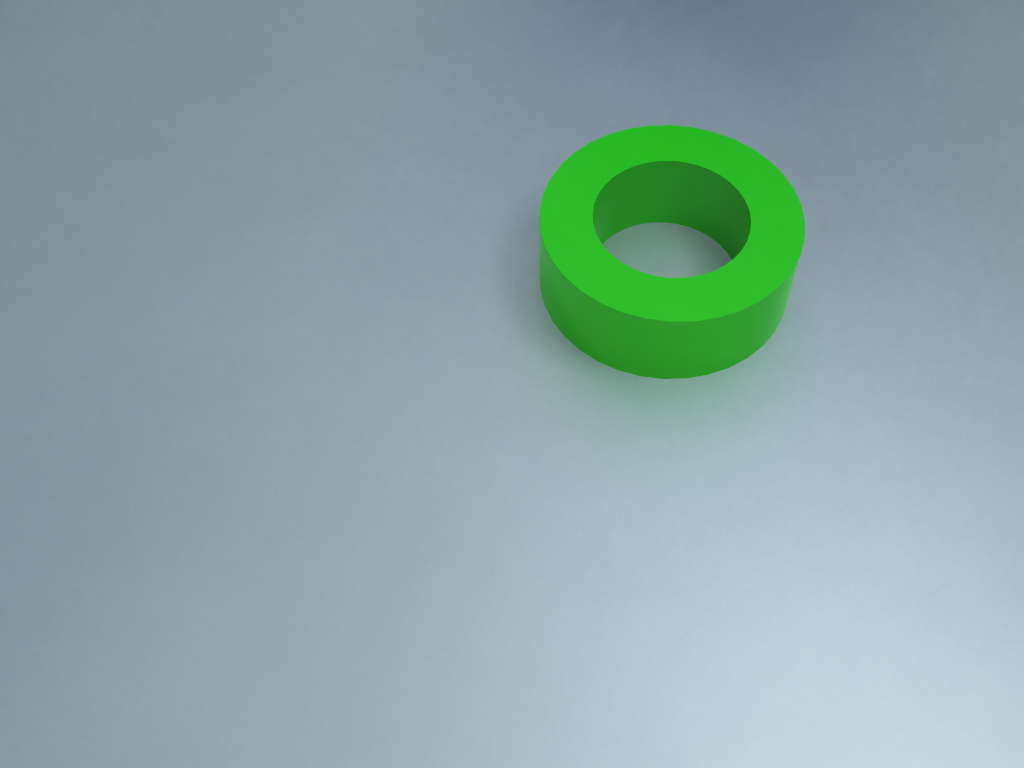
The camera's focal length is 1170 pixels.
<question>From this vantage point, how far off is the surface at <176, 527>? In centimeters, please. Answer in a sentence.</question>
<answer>The surface at <176, 527> is at a depth of 22.0 centimeters.</answer>
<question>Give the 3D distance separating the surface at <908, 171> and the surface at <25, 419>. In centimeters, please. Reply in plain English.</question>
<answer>Straight-line distance, the surface at <908, 171> to the surface at <25, 419>: 20.0 centimeters.</answer>
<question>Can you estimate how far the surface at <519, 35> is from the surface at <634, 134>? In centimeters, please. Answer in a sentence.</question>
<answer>As the crow flies, the surface at <634, 134> to the surface at <519, 35> is 6.5 centimeters.</answer>
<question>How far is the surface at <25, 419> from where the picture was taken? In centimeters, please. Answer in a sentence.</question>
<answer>The distance from the camera to the surface at <25, 419> comes out to 23.4 centimeters.</answer>
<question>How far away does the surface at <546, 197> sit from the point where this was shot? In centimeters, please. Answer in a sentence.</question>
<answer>The picture puts the surface at <546, 197> at a depth of 24.0 centimeters.</answer>
